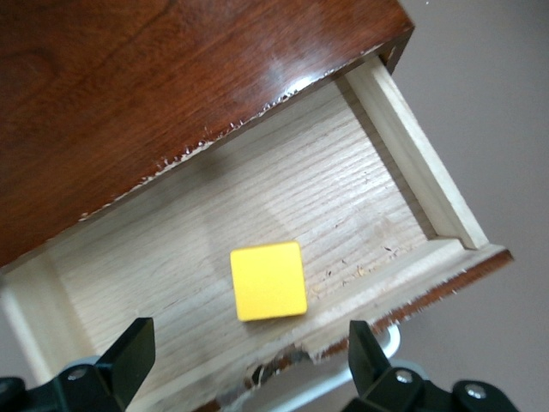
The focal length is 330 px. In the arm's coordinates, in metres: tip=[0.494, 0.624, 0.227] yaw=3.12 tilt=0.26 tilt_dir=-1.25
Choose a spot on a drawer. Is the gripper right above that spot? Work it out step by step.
Drawer: pixel (340, 173)
Where the gripper would land: (268, 306)
Offset right in the picture ≈ 0.057 m
Offset up in the picture ≈ 0.101 m
Picture right, in the arm's axes = (cos(yaw), sin(yaw)) = (cos(3.12), sin(3.12)) = (-1.000, 0.022)
Picture up, in the arm's axes = (-sin(yaw), cos(yaw)) = (-0.022, -1.000)
Move = offset right × picture right + offset up × picture up = 0.057 × (-1.000, 0.022) + 0.101 × (-0.022, -1.000) = (-0.059, -0.100) m
Goal = tip + move = (0.494, 0.624) + (-0.059, -0.100) = (0.435, 0.524) m
Length of the move = √((-0.059)² + (-0.100)²) = 0.116 m
Lined up (within 0.02 m)? 0.116 ≥ 0.02, so no
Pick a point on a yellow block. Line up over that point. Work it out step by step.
Yellow block: pixel (268, 270)
Where the gripper would land: (268, 306)
Offset right in the picture ≈ 0.000 m
Offset up in the picture ≈ 0.025 m
Picture right, in the arm's axes = (cos(yaw), sin(yaw)) = (cos(3.12), sin(3.12)) = (-1.000, 0.022)
Picture up, in the arm's axes = (-sin(yaw), cos(yaw)) = (-0.022, -1.000)
Move = offset right × picture right + offset up × picture up = 0.000 × (-1.000, 0.022) + 0.025 × (-0.022, -1.000) = (-0.001, -0.025) m
Goal = tip + move = (0.494, 0.624) + (-0.001, -0.025) = (0.493, 0.599) m
Length of the move = √((-0.001)² + (-0.025)²) = 0.025 m
Lined up already (within 0.02 m)? 0.025 ≥ 0.02, so no
